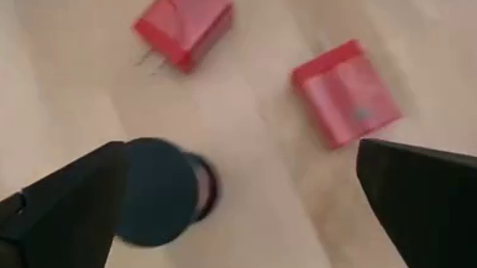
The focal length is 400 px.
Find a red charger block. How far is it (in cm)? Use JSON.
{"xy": [184, 20], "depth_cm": 26.6}
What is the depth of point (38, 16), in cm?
31.0
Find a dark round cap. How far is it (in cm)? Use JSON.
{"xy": [160, 198], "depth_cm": 17.0}
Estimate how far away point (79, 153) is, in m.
0.281
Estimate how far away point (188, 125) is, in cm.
27.6
